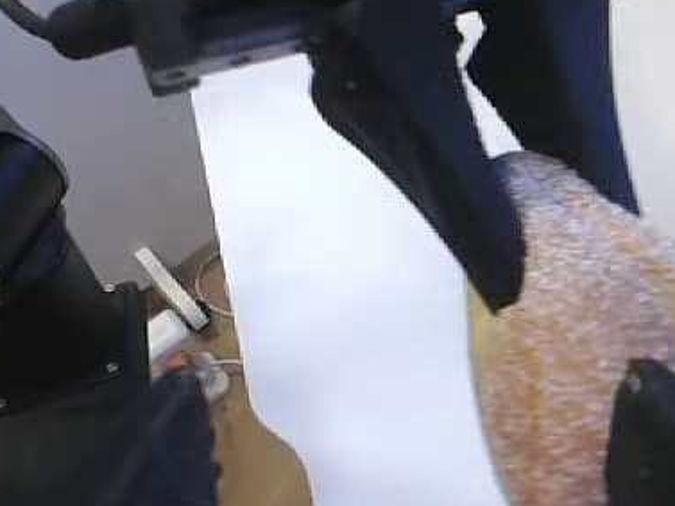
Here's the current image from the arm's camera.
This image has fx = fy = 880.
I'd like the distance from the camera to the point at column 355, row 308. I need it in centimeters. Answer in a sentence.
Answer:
From the lens, the point at column 355, row 308 is about 61.3cm away.
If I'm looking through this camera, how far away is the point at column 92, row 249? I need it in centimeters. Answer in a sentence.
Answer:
The point at column 92, row 249 appears at a camera distance of 162.8cm.
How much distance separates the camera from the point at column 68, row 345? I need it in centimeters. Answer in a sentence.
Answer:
The depth of the point at column 68, row 345 is 58.2cm.
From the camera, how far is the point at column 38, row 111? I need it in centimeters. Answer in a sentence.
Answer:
The camera sees the point at column 38, row 111 at a depth of 140.8cm.
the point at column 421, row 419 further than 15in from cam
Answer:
yes
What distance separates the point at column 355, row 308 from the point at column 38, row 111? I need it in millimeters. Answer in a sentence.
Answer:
The estimated distance from the point at column 38, row 111 to the point at column 355, row 308 is 961mm.
